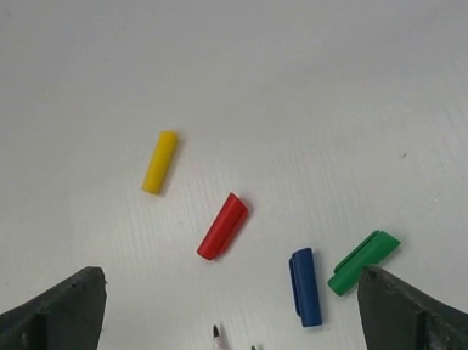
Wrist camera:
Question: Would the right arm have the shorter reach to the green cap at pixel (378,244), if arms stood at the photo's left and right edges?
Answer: Yes.

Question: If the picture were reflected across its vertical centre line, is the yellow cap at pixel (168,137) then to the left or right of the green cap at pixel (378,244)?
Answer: Right.

